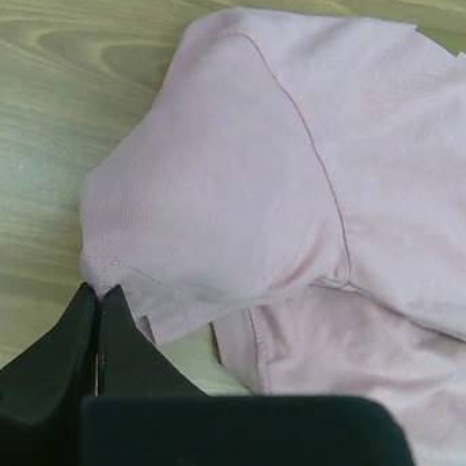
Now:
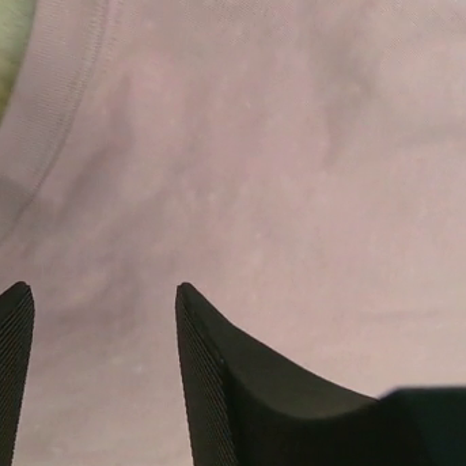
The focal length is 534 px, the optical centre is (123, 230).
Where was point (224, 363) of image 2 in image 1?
on the gripper
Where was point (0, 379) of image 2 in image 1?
on the gripper
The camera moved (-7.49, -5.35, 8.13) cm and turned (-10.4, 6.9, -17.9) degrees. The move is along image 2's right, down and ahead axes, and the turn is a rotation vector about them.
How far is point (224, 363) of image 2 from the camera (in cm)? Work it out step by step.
Same point in image 1: it moves with the camera, so can't triangulate
Estimated depth ≈ 8.8 cm
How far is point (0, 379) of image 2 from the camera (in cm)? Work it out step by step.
Same point in image 1: it moves with the camera, so can't triangulate
Estimated depth ≈ 11.0 cm
